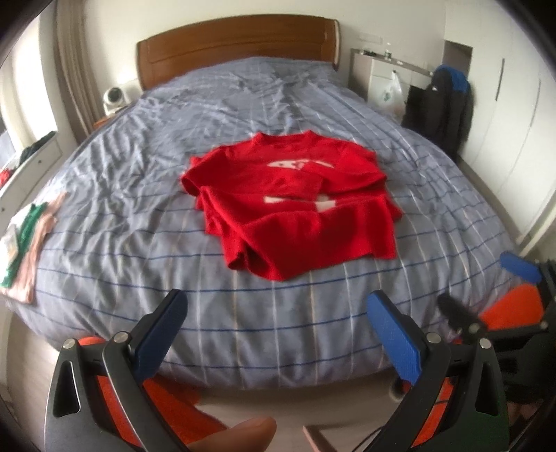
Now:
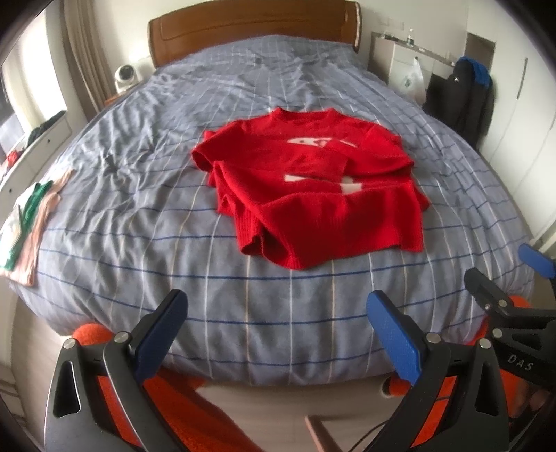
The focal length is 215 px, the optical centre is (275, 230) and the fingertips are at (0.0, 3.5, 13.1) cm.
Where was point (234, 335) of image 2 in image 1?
[226, 342]
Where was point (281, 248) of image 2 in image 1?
[264, 263]
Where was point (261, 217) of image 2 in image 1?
[244, 236]
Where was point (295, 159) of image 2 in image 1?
[274, 182]
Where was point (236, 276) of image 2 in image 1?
[224, 289]
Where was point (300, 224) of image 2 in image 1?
[279, 241]
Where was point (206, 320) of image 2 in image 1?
[199, 329]
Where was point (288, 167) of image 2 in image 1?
[268, 190]
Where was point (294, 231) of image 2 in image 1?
[273, 247]
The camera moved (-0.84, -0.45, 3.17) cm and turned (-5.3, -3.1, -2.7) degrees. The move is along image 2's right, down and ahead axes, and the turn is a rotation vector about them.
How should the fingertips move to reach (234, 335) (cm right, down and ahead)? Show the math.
Same point in image 1: (226, 342)
Lens distortion: too large to triangulate
Estimated depth ≈ 21.7 cm
Right of the camera ≈ -4.6 cm
Down from the camera ≈ 11.6 cm
From the fingertips = (right, down, depth) − fingertips = (-4.6, 11.6, 21.7) − (0.0, 3.5, 13.1) = (-4.6, 8.1, 8.6) cm
Between the fingers? no
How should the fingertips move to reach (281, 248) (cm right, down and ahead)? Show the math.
Same point in image 1: (264, 263)
Lens distortion: small
Corrected for the turn = (264, 263) rotated by (5.3, 3.1, 2.7) degrees = (275, 243)
Shift in x = 275 − 281 = -6 px, too small to triangulate
Estimated depth ≈ 23.6 cm
Right of the camera = (x − centre x) × depth ÷ focal length = (281 − 275) × 23.6 ÷ 215 = 0.7 cm
Down from the camera = (y − centre y) × depth ÷ focal length = (248 − 230) × 23.6 ÷ 215 = 2.0 cm
From the fingertips = (right, down, depth) − fingertips = (0.7, 2.0, 23.6) − (0.0, 3.5, 13.1) = (0.7, -1.5, 10.5) cm
Between the fingers? no
